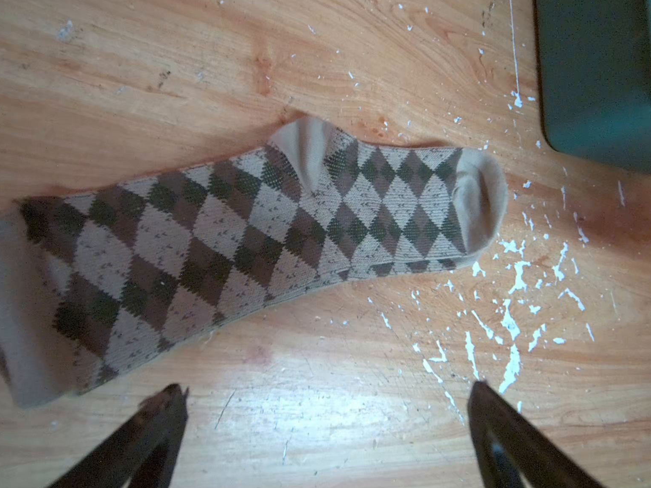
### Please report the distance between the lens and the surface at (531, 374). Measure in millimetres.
Around 251 millimetres.

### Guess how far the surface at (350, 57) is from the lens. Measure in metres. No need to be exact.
Maybe 0.21 metres.

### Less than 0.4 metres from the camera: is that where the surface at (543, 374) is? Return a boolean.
true

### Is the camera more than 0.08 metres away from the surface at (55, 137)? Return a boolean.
true

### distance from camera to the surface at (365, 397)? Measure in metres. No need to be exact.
Somewhere near 0.19 metres.

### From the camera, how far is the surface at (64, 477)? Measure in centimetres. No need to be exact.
It's about 6 centimetres away.

